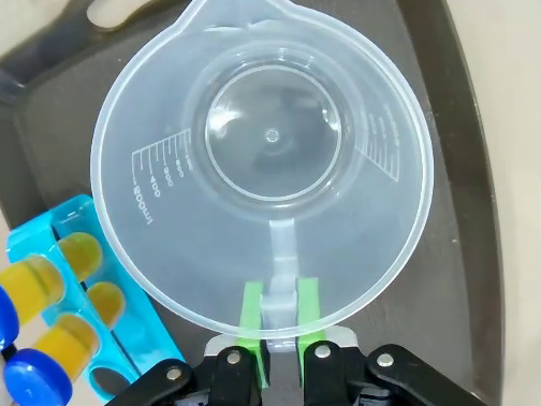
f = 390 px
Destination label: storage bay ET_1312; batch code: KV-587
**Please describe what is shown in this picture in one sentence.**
A robotic gripper is positioned at the edge of a translucent, graduated plastic container above a dark tray, with a rack holding capped tubes on the left.

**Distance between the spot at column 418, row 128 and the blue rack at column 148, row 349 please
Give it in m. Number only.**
0.217

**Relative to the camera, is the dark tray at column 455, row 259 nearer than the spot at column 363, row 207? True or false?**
false

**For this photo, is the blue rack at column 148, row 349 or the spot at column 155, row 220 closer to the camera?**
spot at column 155, row 220

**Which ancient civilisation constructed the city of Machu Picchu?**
Machu Picchu was constructed by the Inca civilisation.

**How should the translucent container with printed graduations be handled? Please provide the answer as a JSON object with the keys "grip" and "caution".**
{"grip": "Hold the wall or rim gently and securely", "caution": "Keep it level and avoid squeezing it hard enough to deform it"}

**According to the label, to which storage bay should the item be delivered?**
Storage bay ET_1312

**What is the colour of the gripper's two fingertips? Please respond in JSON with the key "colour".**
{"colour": "green"}

